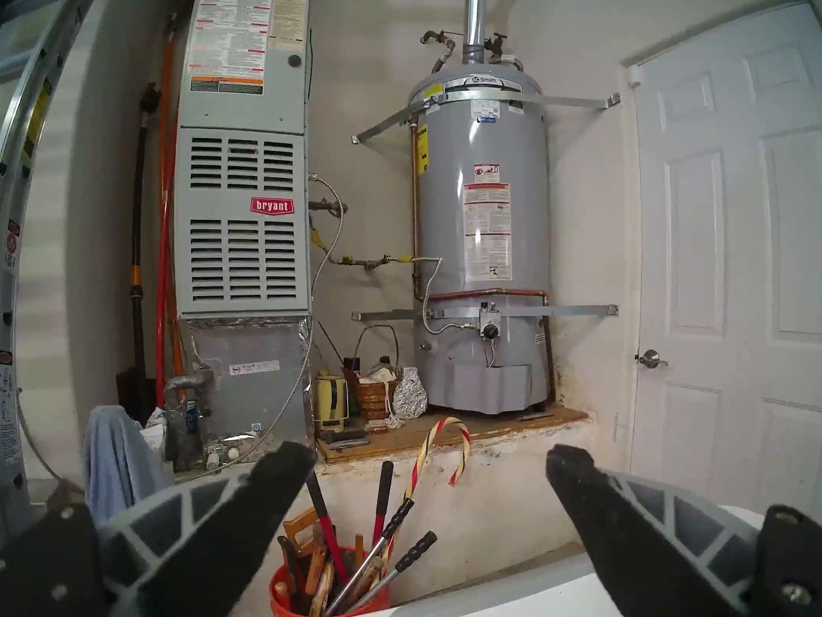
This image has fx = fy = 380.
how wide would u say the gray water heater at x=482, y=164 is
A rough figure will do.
0.56 m
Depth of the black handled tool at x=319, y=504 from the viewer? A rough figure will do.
0.95 m
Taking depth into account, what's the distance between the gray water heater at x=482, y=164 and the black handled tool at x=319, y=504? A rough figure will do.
1.33 m
